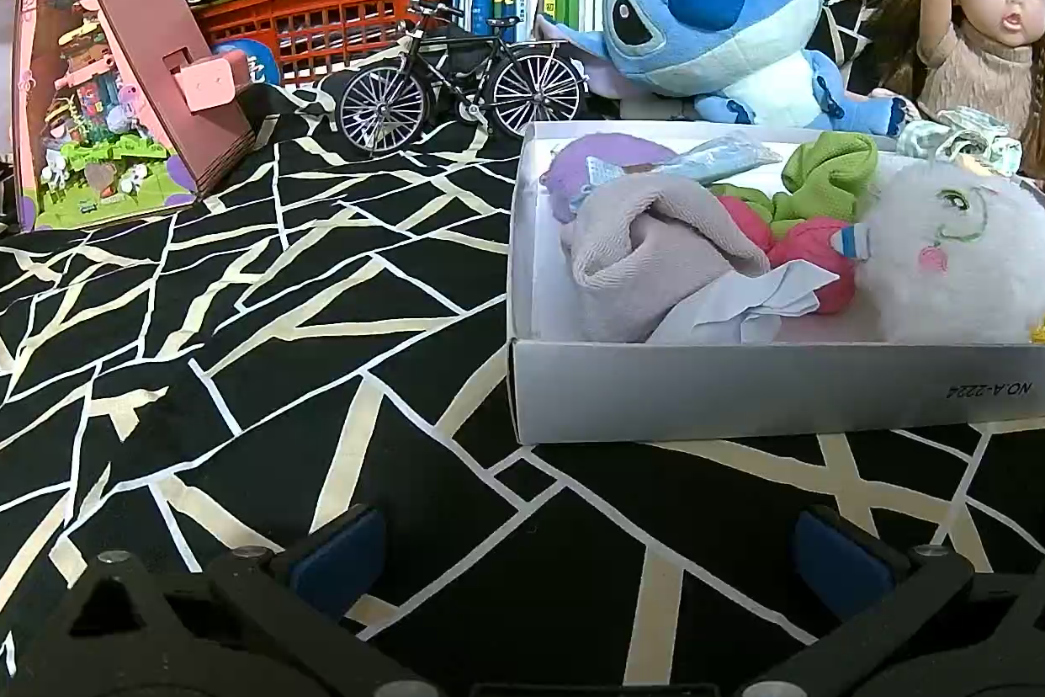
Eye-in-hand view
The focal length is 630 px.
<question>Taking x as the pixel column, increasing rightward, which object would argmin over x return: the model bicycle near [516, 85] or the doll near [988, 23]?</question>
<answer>the model bicycle</answer>
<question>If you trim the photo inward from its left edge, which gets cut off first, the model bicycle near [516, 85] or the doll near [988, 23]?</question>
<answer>the model bicycle</answer>
